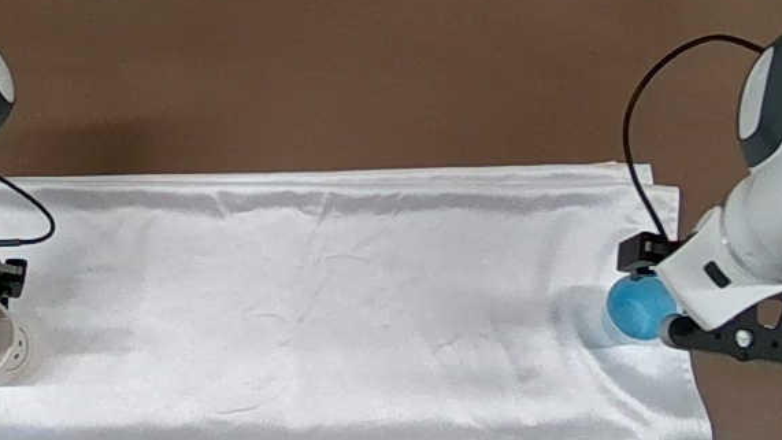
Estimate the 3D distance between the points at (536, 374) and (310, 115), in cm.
41.9
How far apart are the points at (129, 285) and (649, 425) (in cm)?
61.4
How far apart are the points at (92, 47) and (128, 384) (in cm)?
45.1
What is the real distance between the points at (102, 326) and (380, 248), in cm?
34.3
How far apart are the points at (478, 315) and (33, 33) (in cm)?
68.9
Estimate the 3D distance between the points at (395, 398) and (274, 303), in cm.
17.7
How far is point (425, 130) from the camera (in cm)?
114.3
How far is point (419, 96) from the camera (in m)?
1.16
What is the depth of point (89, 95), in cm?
117.7
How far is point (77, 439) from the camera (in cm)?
101.4
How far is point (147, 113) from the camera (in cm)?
116.5
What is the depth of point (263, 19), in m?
1.20
